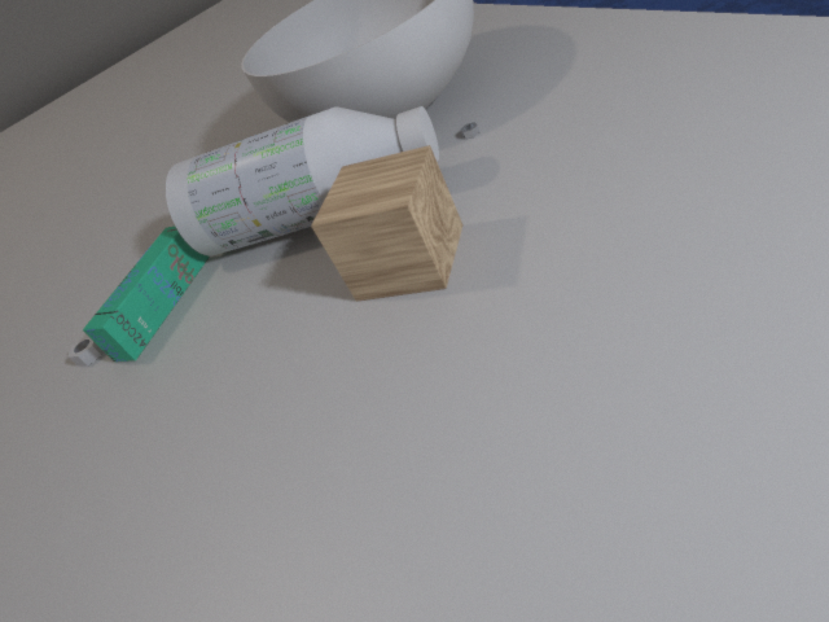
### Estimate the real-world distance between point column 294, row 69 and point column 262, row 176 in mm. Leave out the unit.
177

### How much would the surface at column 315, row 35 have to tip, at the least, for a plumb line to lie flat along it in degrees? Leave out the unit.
10

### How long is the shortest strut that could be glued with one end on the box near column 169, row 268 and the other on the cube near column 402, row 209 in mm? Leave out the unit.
126

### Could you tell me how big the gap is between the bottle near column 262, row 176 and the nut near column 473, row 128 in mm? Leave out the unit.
33

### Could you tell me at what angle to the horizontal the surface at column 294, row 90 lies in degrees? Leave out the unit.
86

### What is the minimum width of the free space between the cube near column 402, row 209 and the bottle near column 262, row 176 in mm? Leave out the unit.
15

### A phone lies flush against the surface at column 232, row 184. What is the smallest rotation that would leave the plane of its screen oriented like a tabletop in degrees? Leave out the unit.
51

